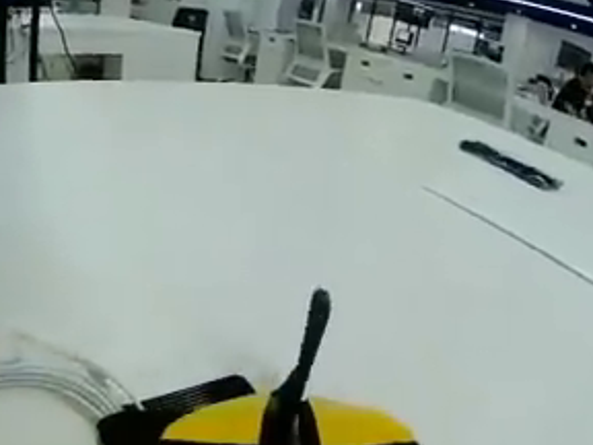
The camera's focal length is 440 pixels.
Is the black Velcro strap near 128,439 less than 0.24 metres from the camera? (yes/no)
Yes.
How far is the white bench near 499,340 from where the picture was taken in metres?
0.209
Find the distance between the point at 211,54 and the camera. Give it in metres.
4.782
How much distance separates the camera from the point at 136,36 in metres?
2.006
